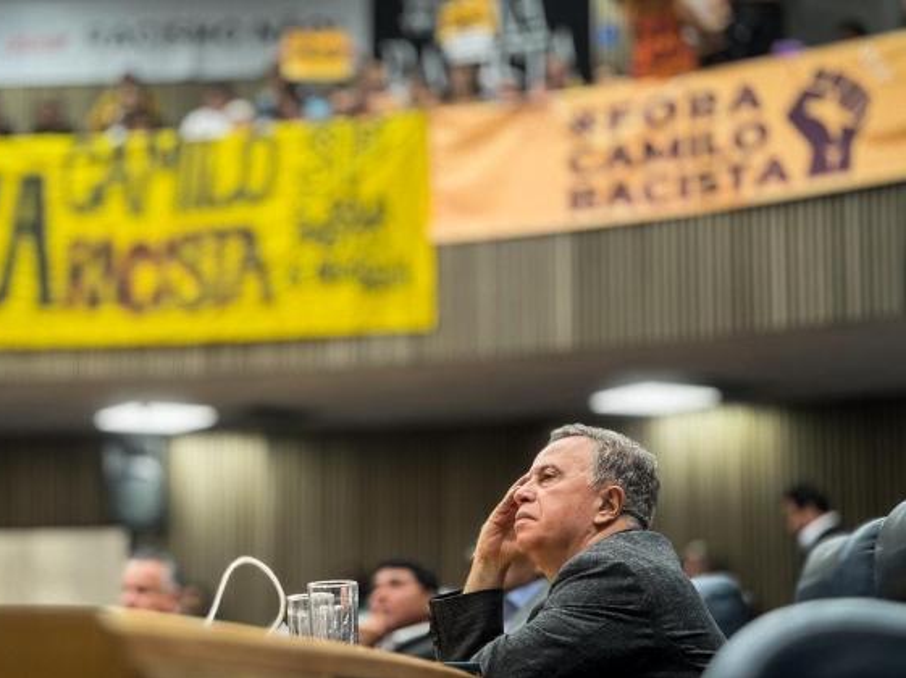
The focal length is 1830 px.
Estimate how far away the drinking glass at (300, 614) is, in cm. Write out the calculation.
Endpoints: (297, 593), (299, 636)
Real size ≈ 8.4 cm
Size in pixels = √((299 − 297)² + (636 − 593)²) = 43 px
Depth = focal length × real size ÷ size in pixels = 1830 × 8.4 ÷ 43 = 357.5 cm
